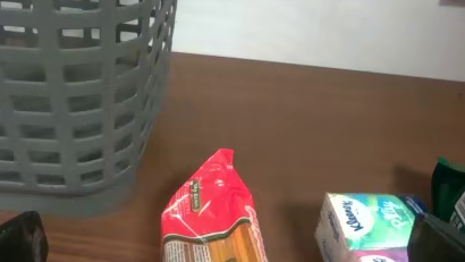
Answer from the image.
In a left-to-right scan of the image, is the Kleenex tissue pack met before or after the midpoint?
after
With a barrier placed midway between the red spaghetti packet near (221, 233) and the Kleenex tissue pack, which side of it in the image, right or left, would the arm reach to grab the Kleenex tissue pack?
right
